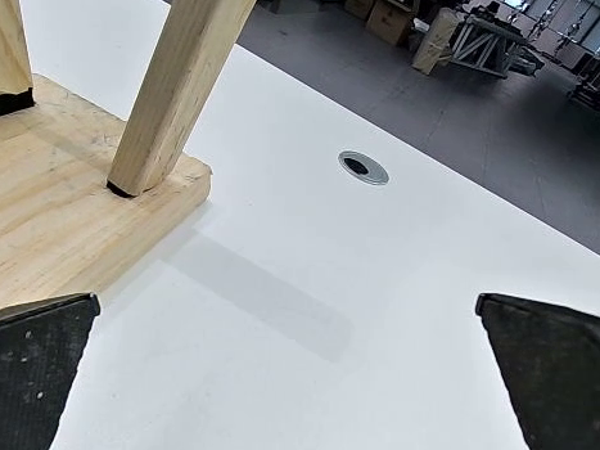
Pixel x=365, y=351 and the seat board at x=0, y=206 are 20.2 centimeters apart.
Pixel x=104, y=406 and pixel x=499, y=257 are 36.1 centimeters apart.
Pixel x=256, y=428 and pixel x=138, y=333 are 7.4 centimeters apart.
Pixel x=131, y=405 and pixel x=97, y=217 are 9.3 centimeters apart.
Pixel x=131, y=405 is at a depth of 15.7 centimeters.
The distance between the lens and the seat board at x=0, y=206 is 17.8 centimeters.
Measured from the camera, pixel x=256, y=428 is 16.9 centimeters away.
